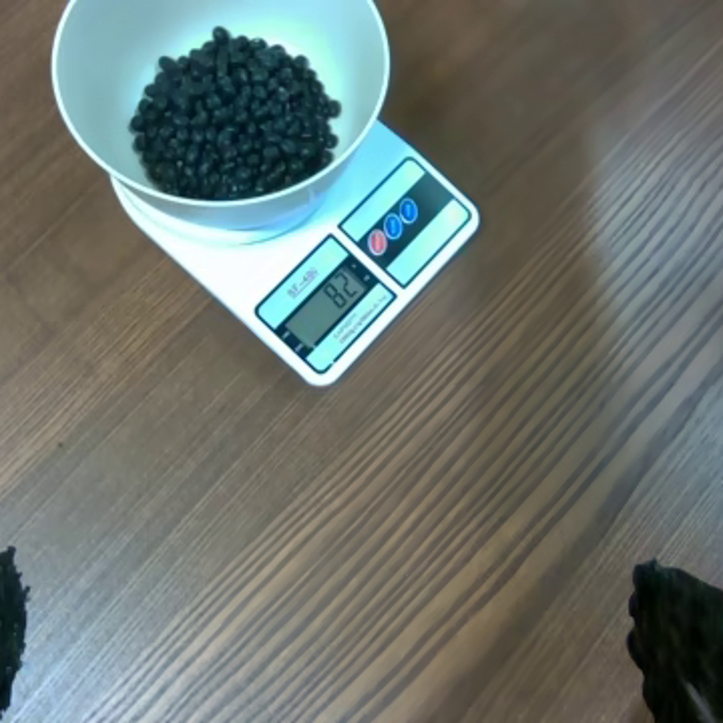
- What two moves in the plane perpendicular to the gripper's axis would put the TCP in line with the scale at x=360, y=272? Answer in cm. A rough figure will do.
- right: 1 cm; down: 5 cm
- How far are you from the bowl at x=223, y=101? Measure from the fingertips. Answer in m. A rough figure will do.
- 0.34 m
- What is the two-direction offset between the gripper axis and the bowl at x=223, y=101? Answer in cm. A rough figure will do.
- left: 7 cm; up: 4 cm
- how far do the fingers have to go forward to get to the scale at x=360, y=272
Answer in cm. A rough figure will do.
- 30 cm
